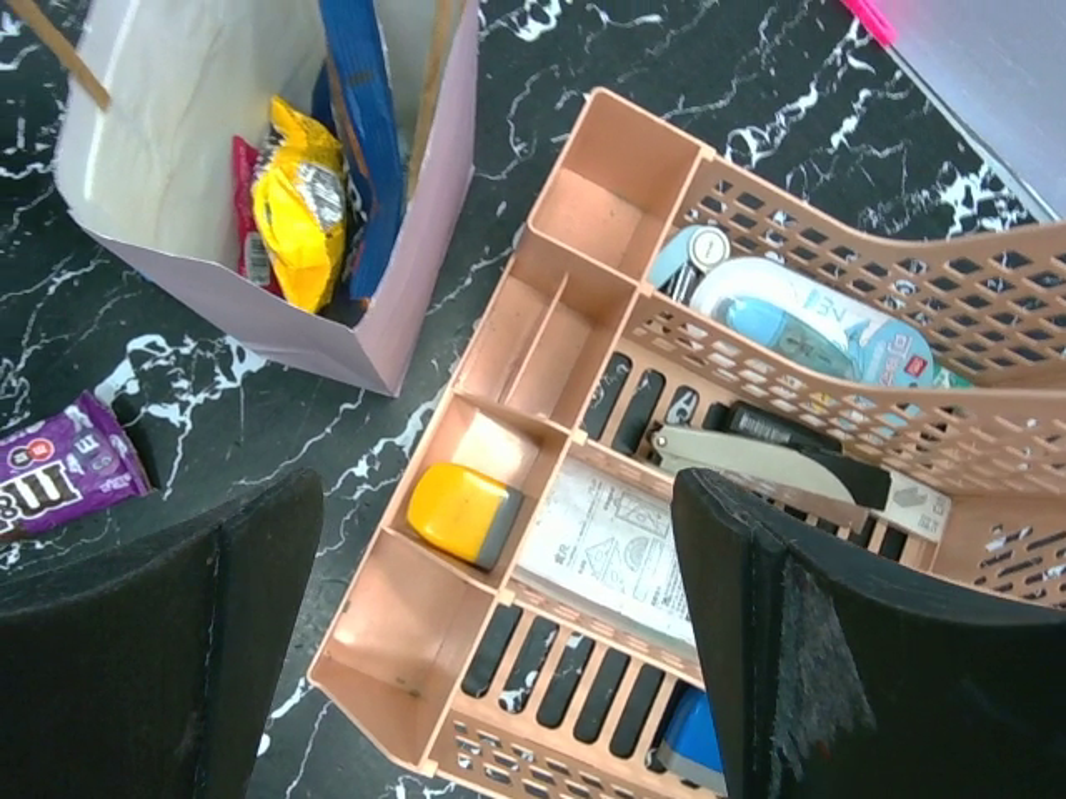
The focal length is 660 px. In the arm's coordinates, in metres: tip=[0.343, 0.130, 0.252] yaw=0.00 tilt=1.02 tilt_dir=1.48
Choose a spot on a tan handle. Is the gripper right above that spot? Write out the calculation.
Tan handle: pixel (54, 45)
Spot straight below the gripper: (457, 487)
Error right in the picture ≈ -0.107 m
Error up in the picture ≈ 0.103 m
Picture right, in the arm's axes = (cos(yaw), sin(yaw)) = (cos(0.00), sin(0.00)) = (1.000, 0.000)
Picture up, in the arm's axes = (-sin(yaw), cos(yaw)) = (0.000, 1.000)
Move = error right * picture right + error up * picture up = -0.107 * (1.000, 0.000) + 0.103 * (0.000, 1.000) = (-0.107, 0.103) m
Target = tip + move = (0.343, 0.130) + (-0.107, 0.103) = (0.236, 0.233) m
Distance to move = sqrt((-0.107)^2 + 0.103^2) = 0.149 m
Lined up (within 0.02 m)? 0.149 >= 0.02, so no
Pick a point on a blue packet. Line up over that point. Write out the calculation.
Blue packet: pixel (360, 95)
Spot straight below the gripper: (457, 487)
Error right in the picture ≈ -0.040 m
Error up in the picture ≈ 0.129 m
Picture right, in the arm's axes = (cos(yaw), sin(yaw)) = (cos(0.00), sin(0.00)) = (1.000, 0.000)
Picture up, in the arm's axes = (-sin(yaw), cos(yaw)) = (0.000, 1.000)
Move = error right * picture right + error up * picture up = -0.040 * (1.000, 0.000) + 0.129 * (0.000, 1.000) = (-0.040, 0.129) m
Target = tip + move = (0.343, 0.130) + (-0.040, 0.129) = (0.303, 0.259) m
Distance to move = sqrt((-0.040)^2 + 0.129^2) = 0.135 m
Lined up before moving (within 0.02 m)? 0.135 >= 0.02, so no
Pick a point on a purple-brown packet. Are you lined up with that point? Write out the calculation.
Purple-brown packet: pixel (72, 465)
Spot straight below the gripper: (457, 487)
Error right in the picture ≈ -0.195 m
Error up in the picture ≈ 0.011 m
Picture right, in the arm's axes = (cos(yaw), sin(yaw)) = (cos(0.00), sin(0.00)) = (1.000, 0.000)
Picture up, in the arm's axes = (-sin(yaw), cos(yaw)) = (0.000, 1.000)
Move = error right * picture right + error up * picture up = -0.195 * (1.000, 0.000) + 0.011 * (0.000, 1.000) = (-0.195, 0.011) m
Target = tip + move = (0.343, 0.130) + (-0.195, 0.011) = (0.148, 0.141) m
Distance to move = sqrt((-0.195)^2 + 0.011^2) = 0.195 m
Lined up (within 0.02 m)? 0.195 >= 0.02, so no
